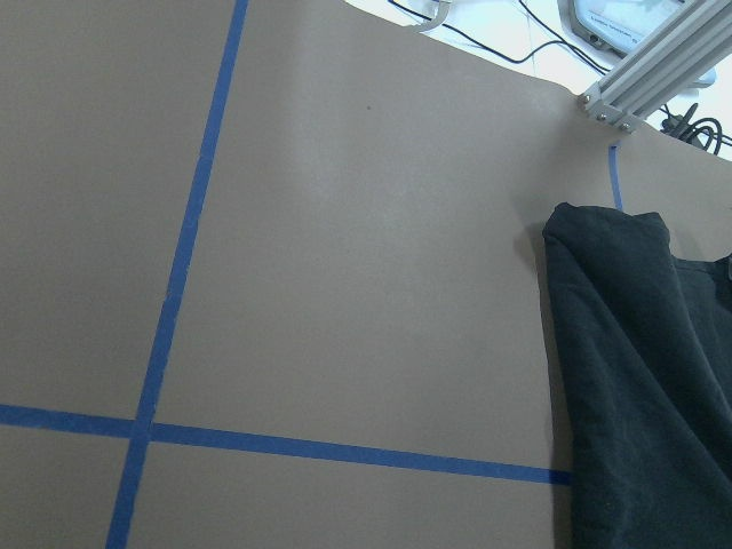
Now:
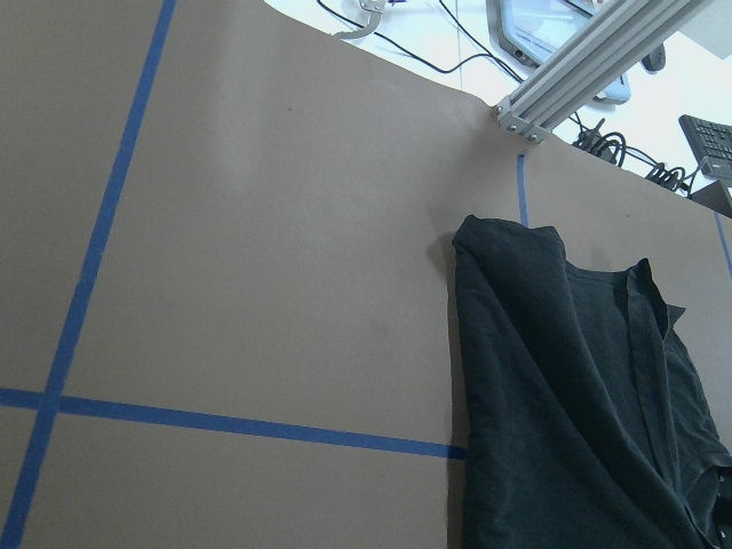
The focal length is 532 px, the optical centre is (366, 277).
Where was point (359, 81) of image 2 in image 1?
[438, 74]
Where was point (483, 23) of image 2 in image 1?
[553, 8]
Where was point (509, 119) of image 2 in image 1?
[599, 108]
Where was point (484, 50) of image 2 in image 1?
[556, 37]
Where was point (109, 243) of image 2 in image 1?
[194, 257]
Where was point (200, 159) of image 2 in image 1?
[281, 164]
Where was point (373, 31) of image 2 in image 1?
[441, 23]
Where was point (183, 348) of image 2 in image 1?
[274, 368]
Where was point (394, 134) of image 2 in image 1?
[477, 129]
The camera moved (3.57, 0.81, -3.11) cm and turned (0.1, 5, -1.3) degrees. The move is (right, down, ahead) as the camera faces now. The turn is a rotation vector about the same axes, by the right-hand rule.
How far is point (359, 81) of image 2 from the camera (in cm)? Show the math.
Match in image 1: (438, 74)
Lens distortion: small
Without the rotation = (438, 74) rotated by (-0.1, -5, 1.3) degrees = (396, 78)
Parallax in x = 396 − 359 = 37 px
Pixels from centre = 396 − 366 = 30 px
Depth = (focal length × move right − pixels from centre × move ahead) ÷ parallax = (532 × 3.57 − 30 × (-3.11)) ÷ 37 = (1899.24 − (-93.3)) ÷ 37 = 1992.54 ÷ 37 = 53.9 cm
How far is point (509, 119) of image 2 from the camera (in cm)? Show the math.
Match in image 1: (599, 108)
Lens distortion: small
Without the rotation = (599, 108) rotated by (-0.1, -5, 1.3) degrees = (549, 119)
Parallax in x = 549 − 509 = 40 px
Pixels from centre = 549 − 366 = 183 px
Depth = (focal length × move right − pixels from centre × move ahead) ÷ parallax = (532 × 3.57 − 183 × (-3.11)) ÷ 40 = (1899.24 − (-569.13)) ÷ 40 = 2468.37 ÷ 40 = 61.7 cm
